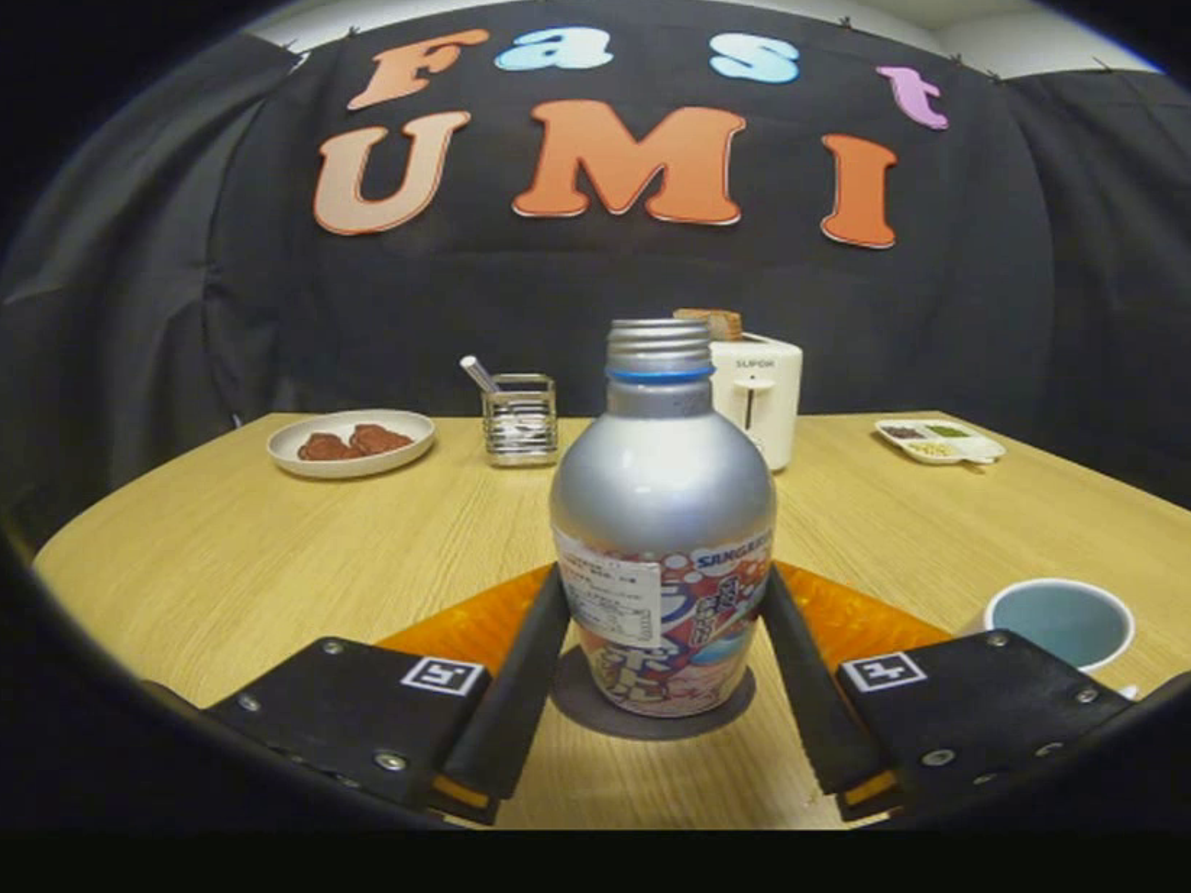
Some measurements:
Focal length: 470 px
How broad is the bottle seen at 660,494 (cm)? Answer in a sentence.
A grasp on the bottle seen at 660,494 requires a jaw opening of about 5.7 cm.

Of the two, the cup seen at 518,407 and the bottle seen at 660,494, which one is farther back? Answer in a sentence.
Of the cup seen at 518,407 and the bottle seen at 660,494, the one farther from the camera is the cup.

how far is it the bottle seen at 660,494 to the cup seen at 518,407
[cm] Answer in a sentence.
The 3D distance between the bottle seen at 660,494 and the cup seen at 518,407 comes to 40.6 cm.

